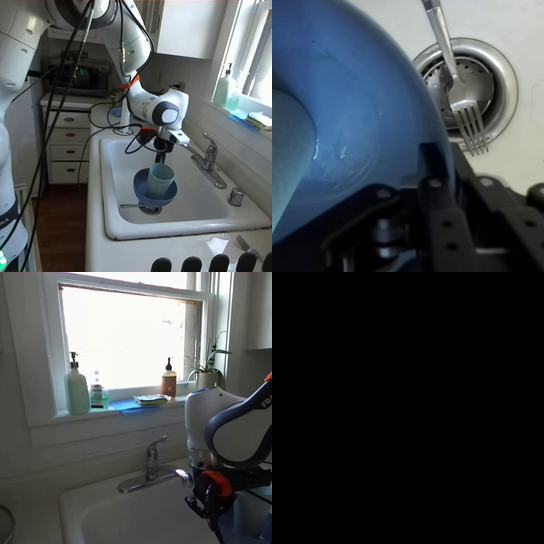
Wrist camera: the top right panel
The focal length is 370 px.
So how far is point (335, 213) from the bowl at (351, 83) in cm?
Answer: 10.2 centimetres
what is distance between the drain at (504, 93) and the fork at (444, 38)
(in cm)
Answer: 8.3 centimetres
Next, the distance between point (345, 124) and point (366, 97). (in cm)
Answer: 2.3 centimetres
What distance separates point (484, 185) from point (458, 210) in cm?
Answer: 2.6 centimetres
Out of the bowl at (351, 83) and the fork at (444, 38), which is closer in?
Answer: The bowl
